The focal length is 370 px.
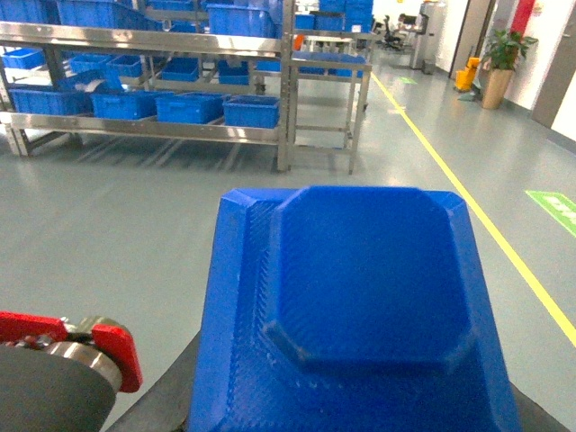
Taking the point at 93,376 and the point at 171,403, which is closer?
the point at 171,403

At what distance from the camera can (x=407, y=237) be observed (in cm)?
6.5

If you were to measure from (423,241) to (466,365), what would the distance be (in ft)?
0.07

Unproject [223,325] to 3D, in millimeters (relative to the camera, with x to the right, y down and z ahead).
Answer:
(-13, 18, 64)

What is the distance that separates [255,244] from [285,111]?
8.282 feet

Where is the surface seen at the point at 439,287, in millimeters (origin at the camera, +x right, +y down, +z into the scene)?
(25, 11, 62)

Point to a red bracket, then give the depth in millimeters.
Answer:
[112,346], 386 millimeters

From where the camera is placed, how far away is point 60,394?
326mm

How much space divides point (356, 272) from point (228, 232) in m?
0.03

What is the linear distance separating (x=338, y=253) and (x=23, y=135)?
129.25 inches

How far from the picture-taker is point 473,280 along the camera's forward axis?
0.208 feet

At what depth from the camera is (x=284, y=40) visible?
2235mm

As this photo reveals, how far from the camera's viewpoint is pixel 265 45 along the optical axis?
2.13 metres

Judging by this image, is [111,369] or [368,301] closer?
[368,301]

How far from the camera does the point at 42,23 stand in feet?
7.02

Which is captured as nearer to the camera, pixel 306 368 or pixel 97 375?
pixel 306 368

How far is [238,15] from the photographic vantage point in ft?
6.82

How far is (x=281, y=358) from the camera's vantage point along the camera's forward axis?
0.06 meters
